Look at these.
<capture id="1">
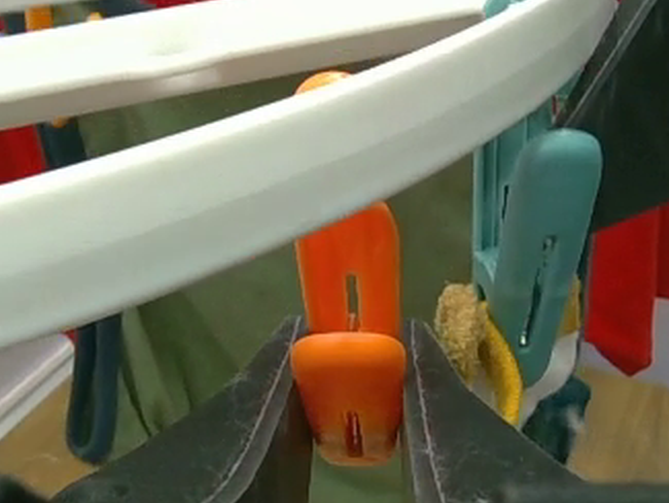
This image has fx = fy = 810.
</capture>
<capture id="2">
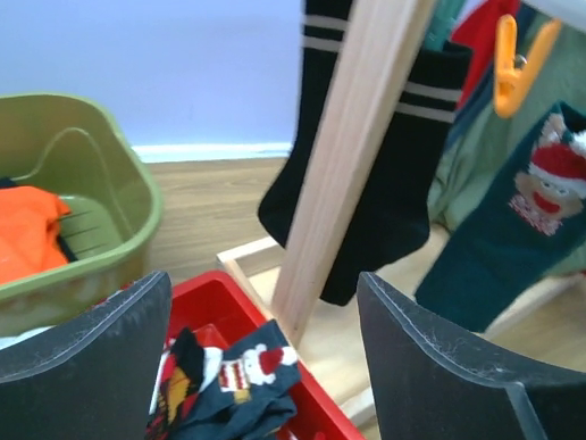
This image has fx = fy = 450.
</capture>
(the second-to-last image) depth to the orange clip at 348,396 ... 0.120 meters
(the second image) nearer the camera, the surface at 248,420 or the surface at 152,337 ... The surface at 152,337
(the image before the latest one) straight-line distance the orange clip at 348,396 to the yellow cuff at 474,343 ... 0.038 meters
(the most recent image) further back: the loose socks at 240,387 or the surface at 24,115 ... The surface at 24,115
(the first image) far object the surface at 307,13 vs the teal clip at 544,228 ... The surface at 307,13
